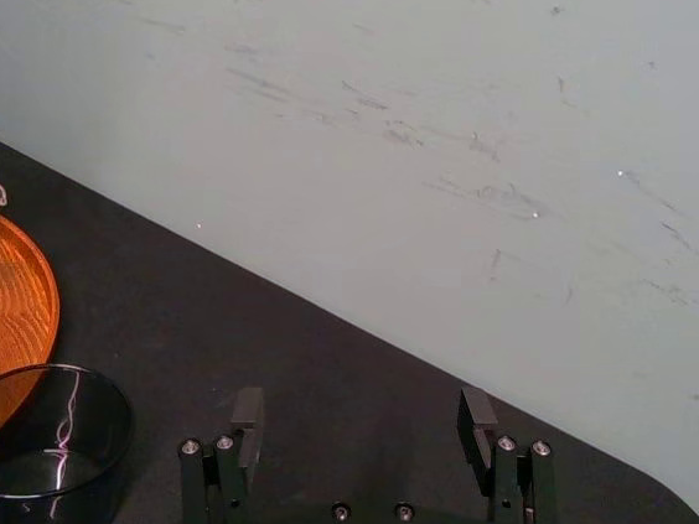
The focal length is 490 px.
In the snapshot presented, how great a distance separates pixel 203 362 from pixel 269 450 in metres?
0.079

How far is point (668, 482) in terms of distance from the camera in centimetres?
41.6

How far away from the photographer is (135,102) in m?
0.428

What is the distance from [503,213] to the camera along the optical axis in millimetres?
371

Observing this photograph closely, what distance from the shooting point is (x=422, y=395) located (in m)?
0.385

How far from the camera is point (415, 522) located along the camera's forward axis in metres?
0.121

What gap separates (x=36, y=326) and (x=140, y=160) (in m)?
0.199

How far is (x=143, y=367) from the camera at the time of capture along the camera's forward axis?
0.308 m

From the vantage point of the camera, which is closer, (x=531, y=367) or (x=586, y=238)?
(x=586, y=238)

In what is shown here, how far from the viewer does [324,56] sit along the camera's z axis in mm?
366

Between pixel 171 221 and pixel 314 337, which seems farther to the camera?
pixel 171 221

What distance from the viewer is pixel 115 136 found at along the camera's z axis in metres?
0.447

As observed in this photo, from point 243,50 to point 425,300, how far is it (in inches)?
9.90

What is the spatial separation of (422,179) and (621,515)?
285 mm

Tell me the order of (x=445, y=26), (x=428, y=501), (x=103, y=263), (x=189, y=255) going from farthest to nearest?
(x=189, y=255) → (x=103, y=263) → (x=445, y=26) → (x=428, y=501)

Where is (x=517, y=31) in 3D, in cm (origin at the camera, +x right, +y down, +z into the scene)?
(11.3, -15.5, 32.5)

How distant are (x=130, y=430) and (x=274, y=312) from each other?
8.08 inches

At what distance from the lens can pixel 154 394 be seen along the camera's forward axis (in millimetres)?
293

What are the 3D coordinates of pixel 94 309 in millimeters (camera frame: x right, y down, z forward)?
(-177, 33, 337)

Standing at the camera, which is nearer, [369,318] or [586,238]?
[586,238]

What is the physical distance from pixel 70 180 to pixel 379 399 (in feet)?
1.210

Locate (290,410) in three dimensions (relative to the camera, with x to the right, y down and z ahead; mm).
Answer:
(-39, 98, 323)

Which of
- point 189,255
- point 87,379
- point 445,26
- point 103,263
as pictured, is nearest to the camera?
point 87,379
